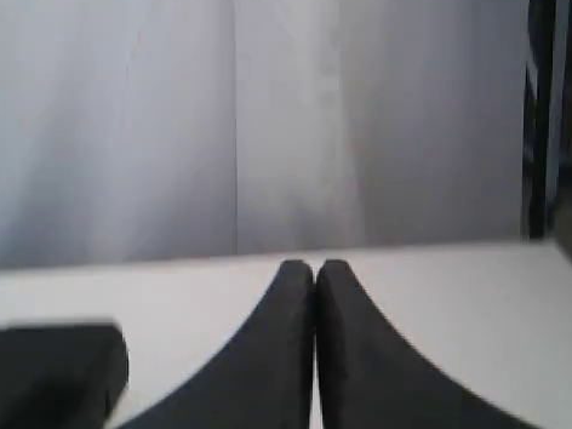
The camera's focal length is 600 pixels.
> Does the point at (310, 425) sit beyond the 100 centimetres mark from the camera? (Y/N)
N
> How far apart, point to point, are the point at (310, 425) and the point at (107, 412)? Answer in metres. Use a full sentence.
The direct distance between the point at (310, 425) and the point at (107, 412) works out to 0.157 metres.
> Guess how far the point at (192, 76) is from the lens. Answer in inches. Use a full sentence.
Relative to the camera, the point at (192, 76) sits at a depth of 31.1 inches.
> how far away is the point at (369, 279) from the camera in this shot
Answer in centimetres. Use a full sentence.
The camera sees the point at (369, 279) at a depth of 66.7 centimetres.
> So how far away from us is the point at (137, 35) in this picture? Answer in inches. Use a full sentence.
From the lens, the point at (137, 35) is about 30.7 inches away.
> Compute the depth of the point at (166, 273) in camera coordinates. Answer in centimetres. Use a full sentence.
Looking through the camera, the point at (166, 273) is about 72.6 centimetres away.
